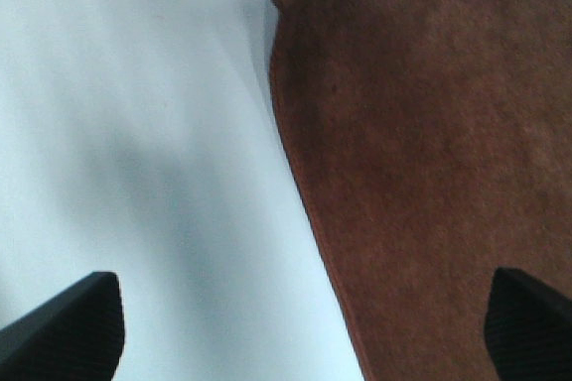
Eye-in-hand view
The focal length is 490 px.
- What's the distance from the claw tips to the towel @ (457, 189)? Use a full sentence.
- The towel @ (457, 189) sits 0.120 metres from the gripper's fingertips.
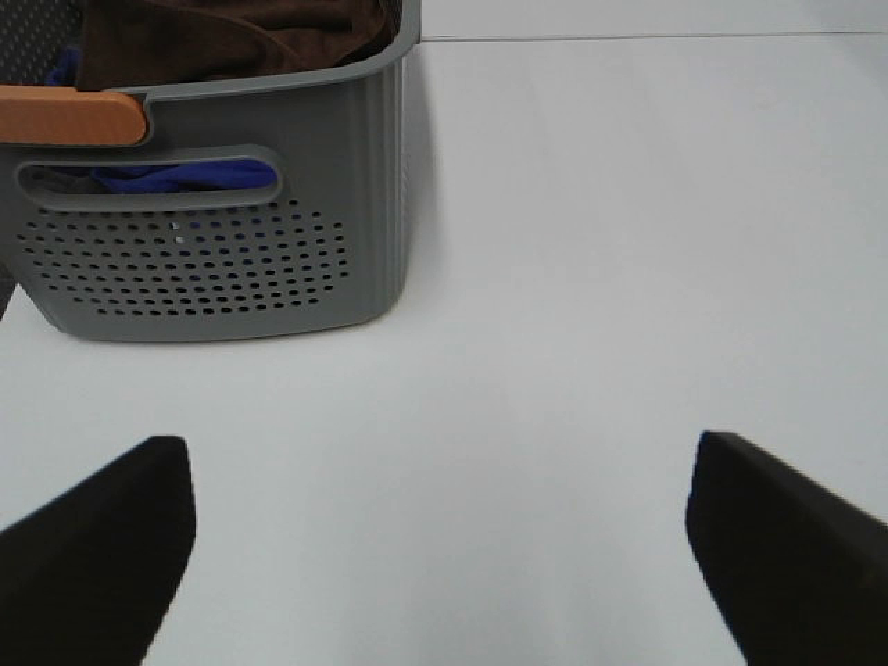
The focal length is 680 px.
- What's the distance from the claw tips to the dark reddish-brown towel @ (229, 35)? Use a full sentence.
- The dark reddish-brown towel @ (229, 35) sits 0.409 metres from the gripper's fingertips.
